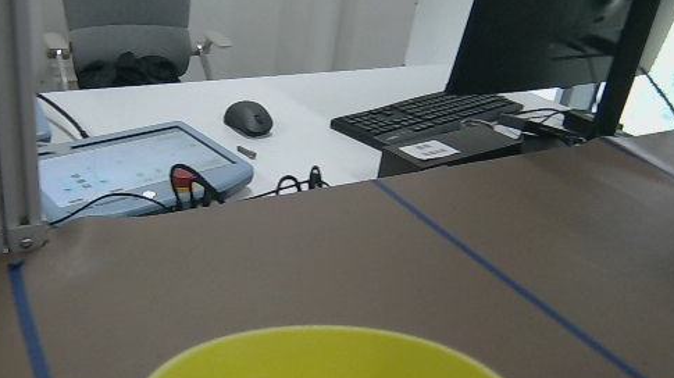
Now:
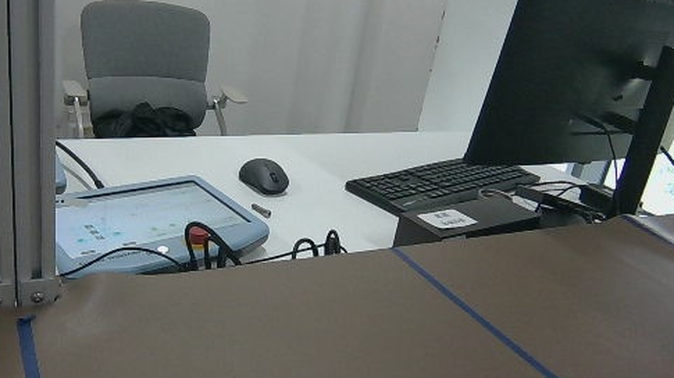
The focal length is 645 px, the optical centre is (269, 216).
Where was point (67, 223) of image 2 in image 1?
[54, 173]
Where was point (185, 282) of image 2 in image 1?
[171, 222]
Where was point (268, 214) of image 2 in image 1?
[253, 155]
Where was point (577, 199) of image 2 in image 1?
[560, 125]
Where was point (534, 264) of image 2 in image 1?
[512, 189]
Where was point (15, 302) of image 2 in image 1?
[5, 248]
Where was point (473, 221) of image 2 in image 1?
[454, 151]
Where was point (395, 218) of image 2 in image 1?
[378, 152]
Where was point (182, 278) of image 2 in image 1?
[168, 218]
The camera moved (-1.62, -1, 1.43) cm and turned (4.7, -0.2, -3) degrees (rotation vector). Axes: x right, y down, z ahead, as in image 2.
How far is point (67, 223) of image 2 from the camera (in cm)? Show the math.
Same point in image 1: (54, 173)
Lens distortion: small
Corrected for the turn = (54, 173) rotated by (-4.7, 0.2, 3) degrees = (58, 215)
Shift in x = 58 - 67 = -9 px, too small to triangulate
Estimated depth: about 83.8 cm
